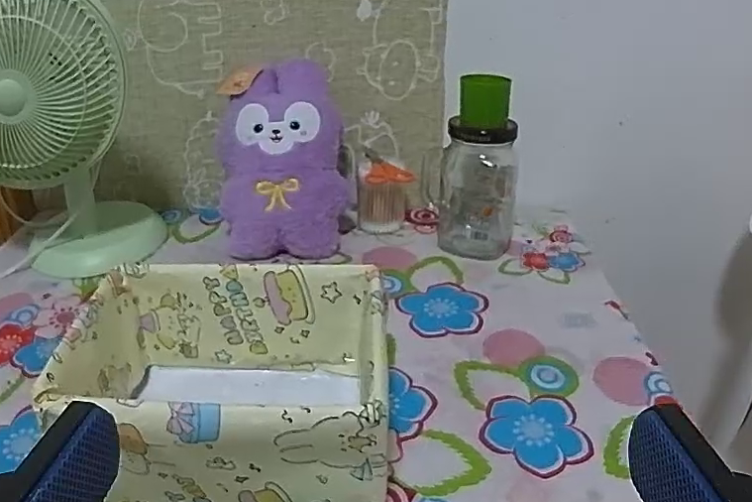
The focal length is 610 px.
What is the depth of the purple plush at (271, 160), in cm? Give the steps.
Actual span ≈ 12.6 cm
Endpoints: (222, 163), (337, 157)
Span in pixels = √((337 - 222)² + (163 - 157)²) = 115 px
Distance from the camera = focal length × actual span / span in pixels = 610 × 12.6 / 115 = 66.8 cm
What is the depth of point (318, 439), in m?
0.29
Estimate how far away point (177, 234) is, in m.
0.70
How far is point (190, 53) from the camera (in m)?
0.69
